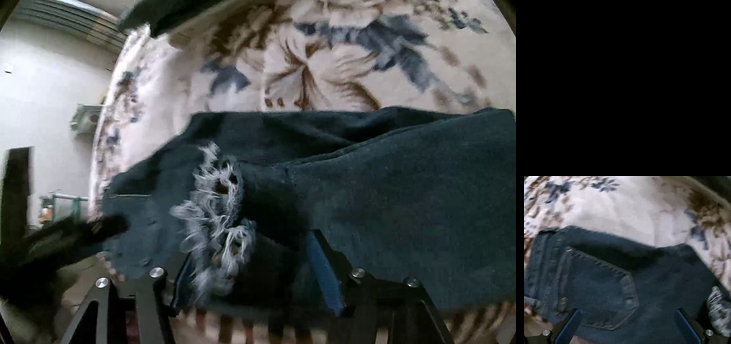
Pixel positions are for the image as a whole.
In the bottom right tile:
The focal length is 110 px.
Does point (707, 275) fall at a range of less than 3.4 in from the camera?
No.
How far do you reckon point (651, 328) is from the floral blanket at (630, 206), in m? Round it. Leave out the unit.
0.24
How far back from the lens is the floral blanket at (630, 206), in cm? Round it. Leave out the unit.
22
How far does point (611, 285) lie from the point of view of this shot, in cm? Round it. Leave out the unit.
17
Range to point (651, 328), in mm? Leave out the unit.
159
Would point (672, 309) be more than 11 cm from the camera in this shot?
Yes.
